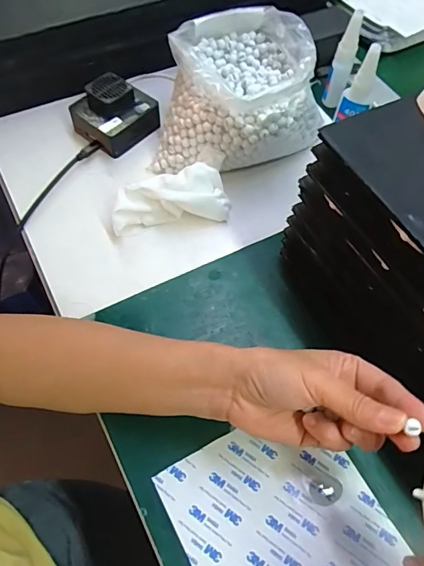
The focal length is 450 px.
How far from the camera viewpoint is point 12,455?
0.902 metres

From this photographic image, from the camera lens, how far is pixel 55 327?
347 mm

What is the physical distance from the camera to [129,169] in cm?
50.2

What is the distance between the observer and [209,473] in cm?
34.1

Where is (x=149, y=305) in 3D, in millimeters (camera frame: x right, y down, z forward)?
(-58, 21, 416)

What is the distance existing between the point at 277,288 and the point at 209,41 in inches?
10.86

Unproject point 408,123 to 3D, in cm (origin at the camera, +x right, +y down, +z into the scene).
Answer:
(14.2, -11.5, 32.4)

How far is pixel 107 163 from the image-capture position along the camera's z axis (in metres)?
0.510

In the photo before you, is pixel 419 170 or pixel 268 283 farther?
pixel 268 283

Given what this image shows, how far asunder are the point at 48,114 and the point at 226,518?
0.480 m

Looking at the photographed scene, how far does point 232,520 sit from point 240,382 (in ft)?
0.370

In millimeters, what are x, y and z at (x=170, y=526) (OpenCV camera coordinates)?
(-31, 179, 323)

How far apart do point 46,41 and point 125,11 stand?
3.75 inches

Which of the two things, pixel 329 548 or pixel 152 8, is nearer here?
pixel 329 548

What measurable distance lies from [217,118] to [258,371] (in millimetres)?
260

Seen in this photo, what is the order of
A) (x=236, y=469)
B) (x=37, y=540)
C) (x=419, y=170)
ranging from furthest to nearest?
(x=37, y=540), (x=236, y=469), (x=419, y=170)

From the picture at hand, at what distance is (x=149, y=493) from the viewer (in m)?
0.333

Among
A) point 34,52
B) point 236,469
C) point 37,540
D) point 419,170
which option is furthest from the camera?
point 34,52

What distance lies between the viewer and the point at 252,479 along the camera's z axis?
340mm

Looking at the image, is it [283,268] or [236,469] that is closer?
[236,469]

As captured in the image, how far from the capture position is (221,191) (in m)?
0.455

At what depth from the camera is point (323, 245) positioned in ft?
1.226

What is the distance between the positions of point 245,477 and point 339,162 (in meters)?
0.245
